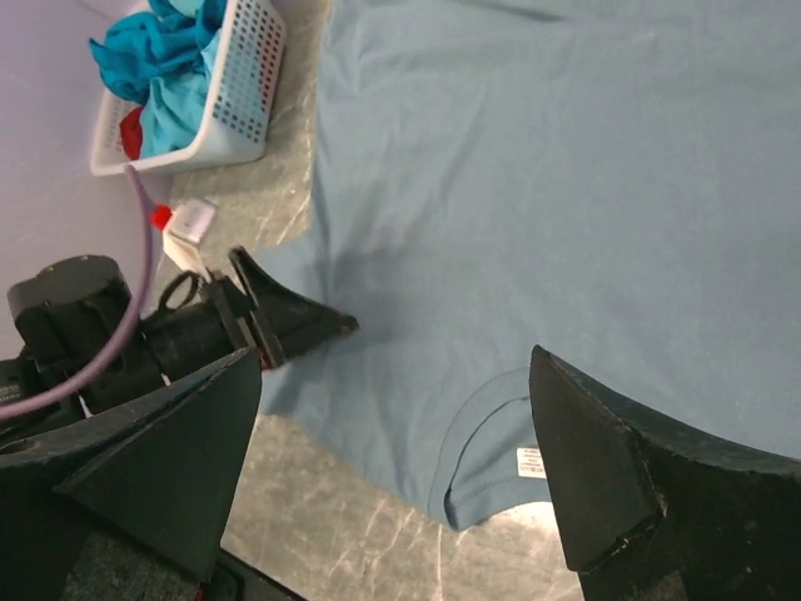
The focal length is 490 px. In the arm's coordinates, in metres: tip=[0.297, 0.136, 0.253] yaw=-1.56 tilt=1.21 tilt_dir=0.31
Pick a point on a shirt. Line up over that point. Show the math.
Shirt: pixel (563, 188)
Where the gripper would land: (628, 389)
Offset right in the picture ≈ -0.031 m
Offset up in the picture ≈ 0.156 m
Picture right, in the arm's axes = (cos(yaw), sin(yaw)) = (cos(-1.56), sin(-1.56)) = (0.011, -1.000)
Picture up, in the arm's axes = (-sin(yaw), cos(yaw)) = (1.000, 0.011)
Move = offset right × picture right + offset up × picture up = -0.031 × (0.011, -1.000) + 0.156 × (1.000, 0.011) = (0.156, 0.033) m
Goal = tip + move = (0.297, 0.136) + (0.156, 0.033) = (0.453, 0.169) m
Length of the move = √(0.156² + 0.033²) = 0.159 m
Already lined up (within 0.02 m)? 0.159 ≥ 0.02, so no
